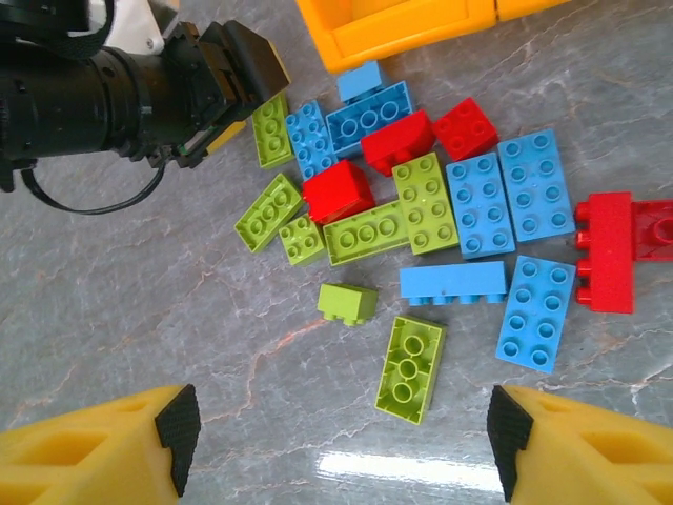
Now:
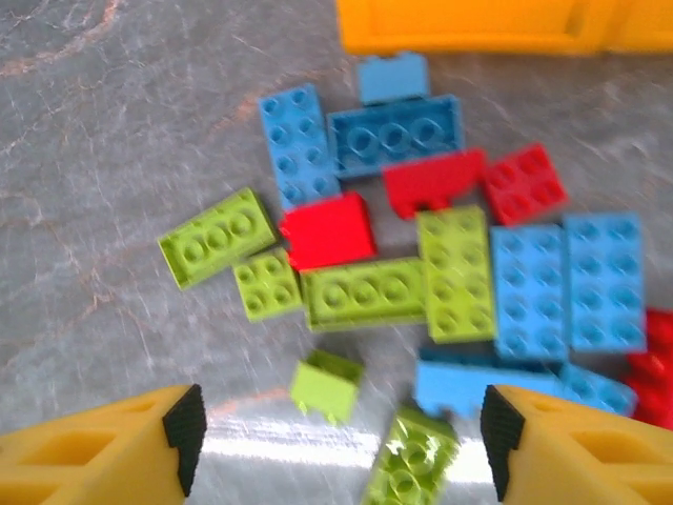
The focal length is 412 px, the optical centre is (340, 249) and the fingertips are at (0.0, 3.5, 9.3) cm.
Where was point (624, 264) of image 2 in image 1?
[546, 168]
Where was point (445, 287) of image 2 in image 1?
[416, 214]
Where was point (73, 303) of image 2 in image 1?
[190, 281]
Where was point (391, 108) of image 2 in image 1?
[365, 101]
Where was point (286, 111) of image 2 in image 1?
[300, 121]
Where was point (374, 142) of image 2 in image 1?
[357, 126]
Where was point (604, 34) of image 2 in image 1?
[492, 9]
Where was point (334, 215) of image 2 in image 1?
[332, 177]
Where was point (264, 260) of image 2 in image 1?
[296, 220]
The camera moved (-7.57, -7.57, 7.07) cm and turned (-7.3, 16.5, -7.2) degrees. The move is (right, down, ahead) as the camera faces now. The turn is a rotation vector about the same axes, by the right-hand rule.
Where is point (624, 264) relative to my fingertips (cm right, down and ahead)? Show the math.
Match in image 1: (546, 168)
Lens distortion: small
Without the rotation = (546, 168) rotated by (7.3, -16.5, 7.2) degrees = (428, 140)
Parallax in x = 428 - 624 = -196 px
Pixels from centre = 428 - 340 = 88 px
Depth = (focal length * move right - pixels from centre * move ahead) / parallax = (412 * (-7.57) - 88 * 7.07) / (-196) = (-3118.84 - 622.16) / (-196) = -3741 / (-196) = 19.1 cm
Right of the camera = (x - centre x) * depth / focal length = (624 - 340) * 19.1 / 412 = 13.2 cm
Down from the camera = (y - centre y) * depth / focal length = (264 - 249) * 19.1 / 412 = 0.7 cm
Offset = (right, down, depth) - fingertips = (13.2, 0.7, 19.1) - (0.0, 3.5, 9.3) = (13.2, -2.8, 9.8) cm
Is that point where the fingertips would close? no
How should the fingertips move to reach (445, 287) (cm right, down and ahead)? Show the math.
Match in image 1: (416, 214)
Lens distortion: small
Without the rotation = (416, 214) rotated by (7.3, -16.5, 7.2) degrees = (304, 163)
Parallax in x = 304 - 445 = -141 px
Pixels from centre = 304 - 340 = -36 px
Depth = (focal length * move right - pixels from centre * move ahead) / parallax = (412 * (-7.57) - (-36) * 7.07) / (-141) = (-3118.84 - (-254.52)) / (-141) = -2864.32 / (-141) = 20.3 cm
Right of the camera = (x - centre x) * depth / focal length = (445 - 340) * 20.3 / 412 = 5.2 cm
Down from the camera = (y - centre y) * depth / focal length = (287 - 249) * 20.3 / 412 = 1.9 cm
Offset = (right, down, depth) - fingertips = (5.2, 1.9, 20.3) - (0.0, 3.5, 9.3) = (5.2, -1.6, 11.0) cm
Is that point where the fingertips would close? no
